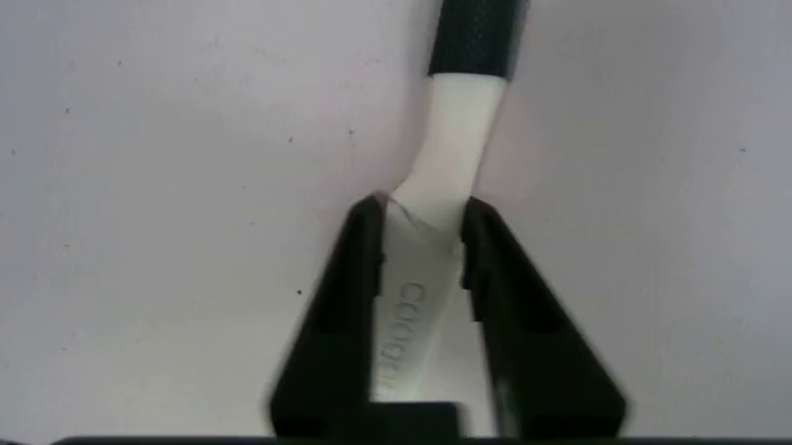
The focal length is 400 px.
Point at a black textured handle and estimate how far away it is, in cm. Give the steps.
Pixel: (478, 37)
Opposite edges: (435, 35), (518, 40)
Apparent size = sqrt((518 - 435)^2 + (40 - 35)^2) = 83 px
Real size: about 2.6 cm
Depth = focal length * real size / apparent size = 400 * 2.6 / 83 = 12.5 cm
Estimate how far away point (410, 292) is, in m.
0.134
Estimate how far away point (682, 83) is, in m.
0.125
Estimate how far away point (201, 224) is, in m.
0.135
